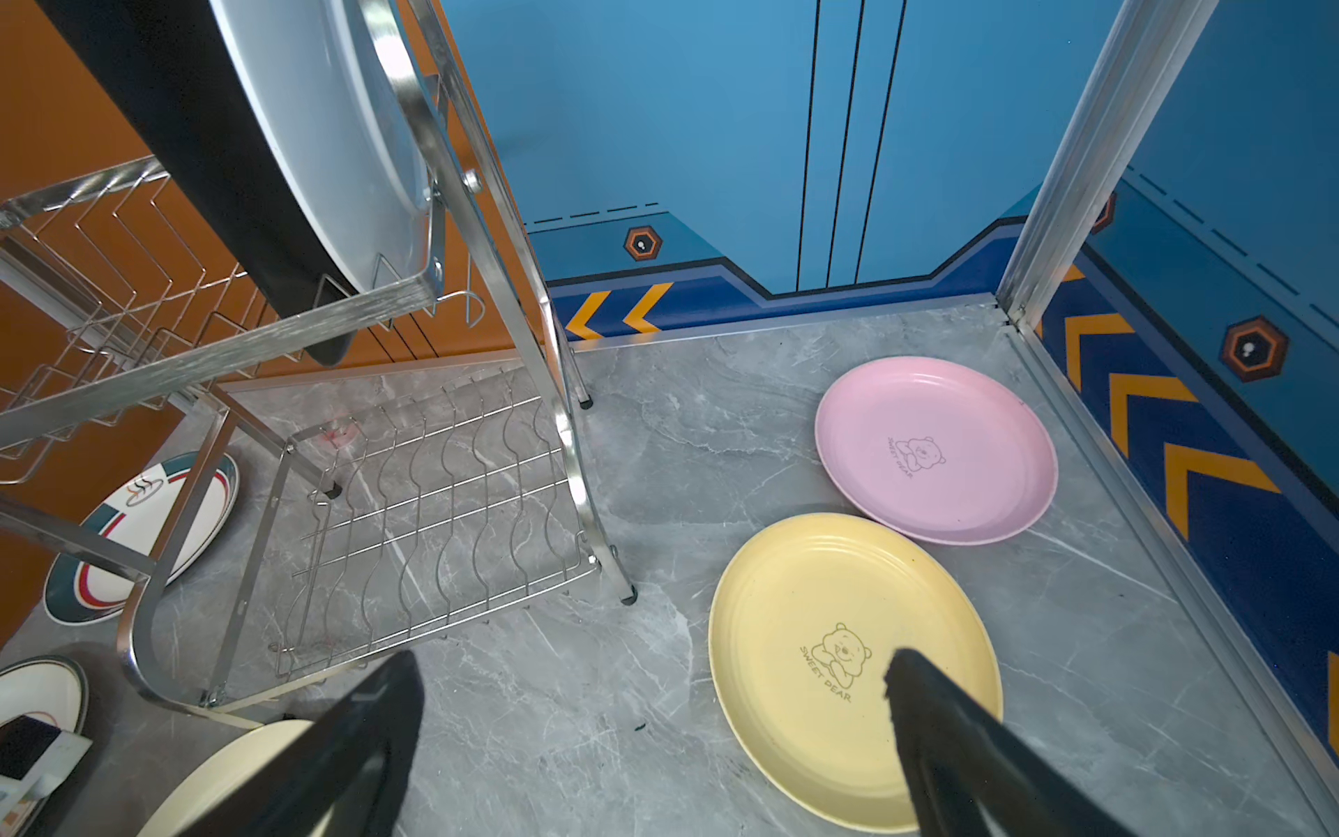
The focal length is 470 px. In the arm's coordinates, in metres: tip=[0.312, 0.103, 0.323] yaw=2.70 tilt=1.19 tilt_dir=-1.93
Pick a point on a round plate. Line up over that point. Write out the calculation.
Round plate: pixel (834, 594)
Going straight down, the gripper lands at: (731, 791)
Offset right in the picture ≈ 0.099 m
Offset up in the picture ≈ 0.120 m
Picture right, in the arm's axes = (cos(yaw), sin(yaw)) = (cos(2.70), sin(2.70)) = (-0.904, 0.427)
Picture up, in the arm's axes = (-sin(yaw), cos(yaw)) = (-0.427, -0.904)
Move = offset right × picture right + offset up × picture up = 0.099 × (-0.904, 0.427) + 0.120 × (-0.427, -0.904) = (-0.141, -0.066) m
New position = tip + move = (0.312, 0.103) + (-0.141, -0.066) = (0.171, 0.037) m
Length of the move = √((-0.141)² + (-0.066)²) = 0.156 m
Lined up before the move (within 0.02 m)? 0.156 ≥ 0.02, so no
